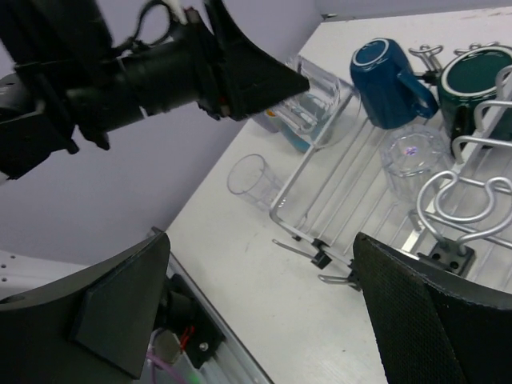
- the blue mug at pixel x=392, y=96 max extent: 12 cm.
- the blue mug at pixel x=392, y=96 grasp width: 7 cm.
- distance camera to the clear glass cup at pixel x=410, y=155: 33 cm.
